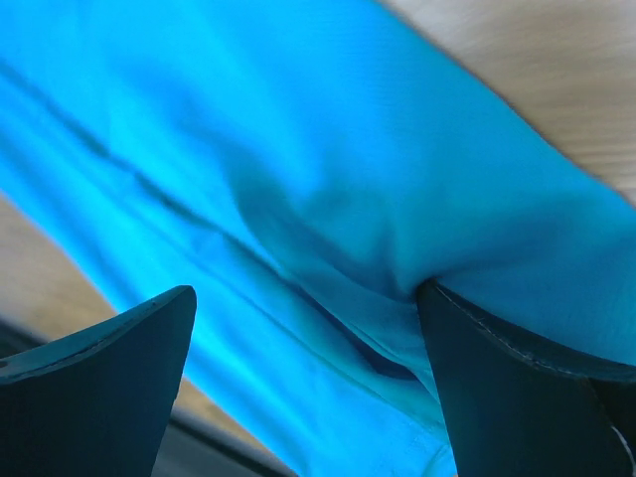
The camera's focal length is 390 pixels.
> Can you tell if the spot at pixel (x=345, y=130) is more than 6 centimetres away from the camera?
Yep.
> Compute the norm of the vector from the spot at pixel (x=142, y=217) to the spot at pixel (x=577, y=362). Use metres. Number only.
0.205
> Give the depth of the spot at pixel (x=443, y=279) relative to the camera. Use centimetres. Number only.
14.1
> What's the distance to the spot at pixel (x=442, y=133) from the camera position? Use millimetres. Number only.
123
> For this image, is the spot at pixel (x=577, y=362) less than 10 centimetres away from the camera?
Yep.
